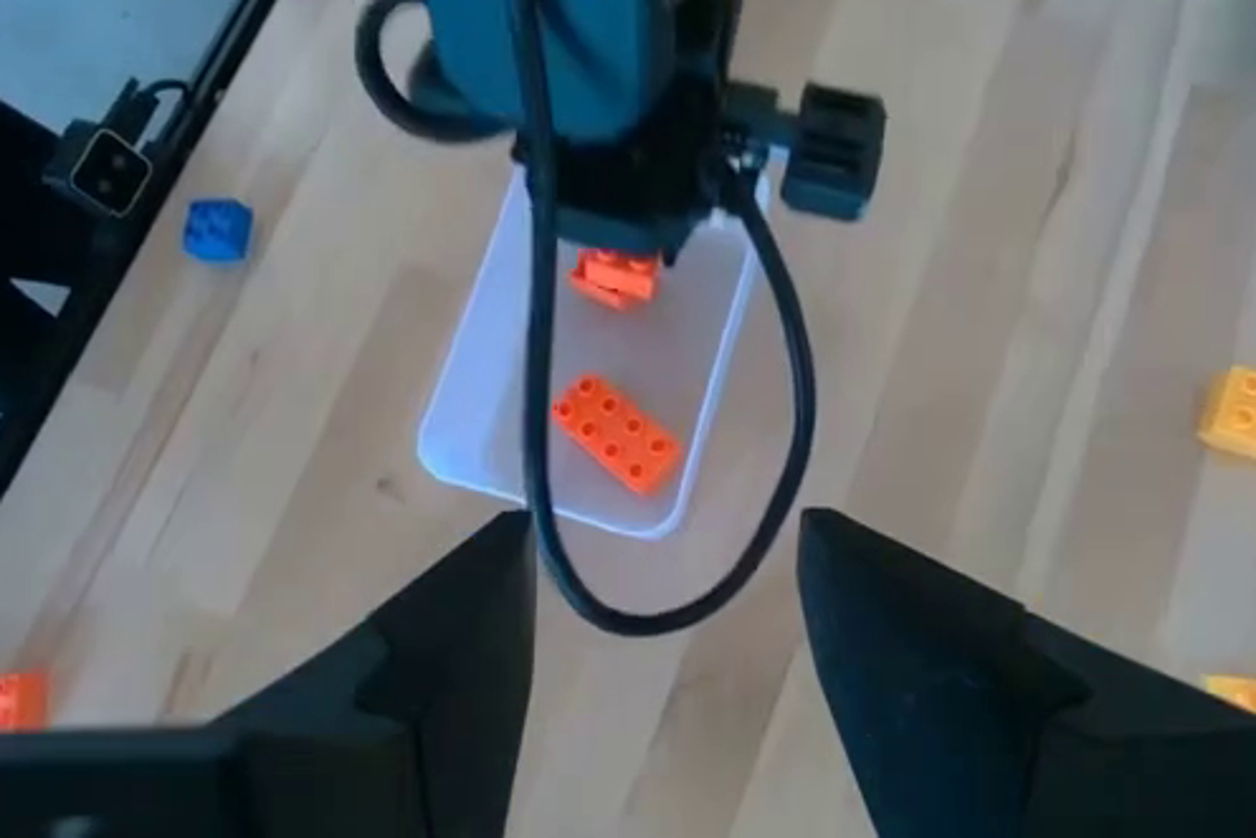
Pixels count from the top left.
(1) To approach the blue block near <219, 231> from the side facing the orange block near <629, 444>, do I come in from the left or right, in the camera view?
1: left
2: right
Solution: 2
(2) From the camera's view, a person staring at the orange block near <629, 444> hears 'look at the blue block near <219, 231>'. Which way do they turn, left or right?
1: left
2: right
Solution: 1
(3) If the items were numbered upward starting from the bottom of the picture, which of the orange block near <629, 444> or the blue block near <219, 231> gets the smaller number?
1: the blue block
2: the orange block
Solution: 2
